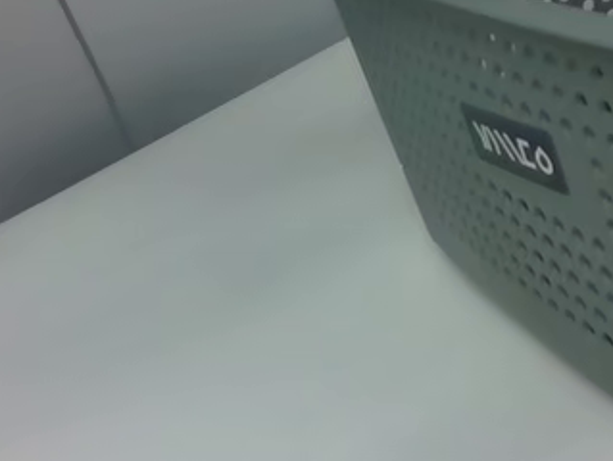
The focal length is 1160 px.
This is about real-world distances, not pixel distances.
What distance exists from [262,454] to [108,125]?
0.46 m

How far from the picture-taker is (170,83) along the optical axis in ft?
2.88

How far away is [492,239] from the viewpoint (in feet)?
1.44

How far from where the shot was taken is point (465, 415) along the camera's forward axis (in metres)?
0.44

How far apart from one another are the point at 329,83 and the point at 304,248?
0.21 meters

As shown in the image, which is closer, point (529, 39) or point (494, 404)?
point (529, 39)

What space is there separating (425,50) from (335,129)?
31.0 centimetres

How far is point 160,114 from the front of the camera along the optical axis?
88.4 centimetres

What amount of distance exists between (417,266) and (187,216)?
19.1 cm

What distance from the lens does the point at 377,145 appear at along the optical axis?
0.67m

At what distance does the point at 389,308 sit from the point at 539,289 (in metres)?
0.12

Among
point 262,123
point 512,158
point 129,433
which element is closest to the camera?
point 512,158

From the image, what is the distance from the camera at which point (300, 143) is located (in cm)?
71.6

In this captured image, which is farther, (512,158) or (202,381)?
(202,381)

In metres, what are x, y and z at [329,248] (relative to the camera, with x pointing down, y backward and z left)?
(0.009, -0.590, -0.012)

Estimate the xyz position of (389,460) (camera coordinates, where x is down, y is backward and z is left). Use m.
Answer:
(0.086, -0.436, -0.031)

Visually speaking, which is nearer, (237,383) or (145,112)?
(237,383)

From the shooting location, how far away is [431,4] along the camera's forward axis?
36.4 centimetres

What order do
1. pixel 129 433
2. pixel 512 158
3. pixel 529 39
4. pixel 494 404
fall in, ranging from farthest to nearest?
pixel 129 433 > pixel 494 404 > pixel 512 158 > pixel 529 39

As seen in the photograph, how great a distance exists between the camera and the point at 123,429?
1.706ft

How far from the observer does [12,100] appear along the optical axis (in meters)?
0.84

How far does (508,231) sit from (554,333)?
43 millimetres

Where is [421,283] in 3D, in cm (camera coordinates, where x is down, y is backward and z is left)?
(2.4, -52.9, -5.3)
